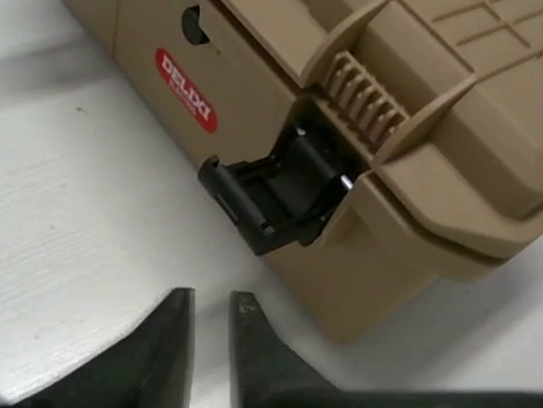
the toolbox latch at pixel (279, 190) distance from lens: 306 millimeters
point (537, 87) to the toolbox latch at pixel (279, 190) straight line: 129 millimeters
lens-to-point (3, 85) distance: 454 millimeters
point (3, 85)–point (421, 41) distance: 341 millimeters
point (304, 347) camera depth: 404 millimeters
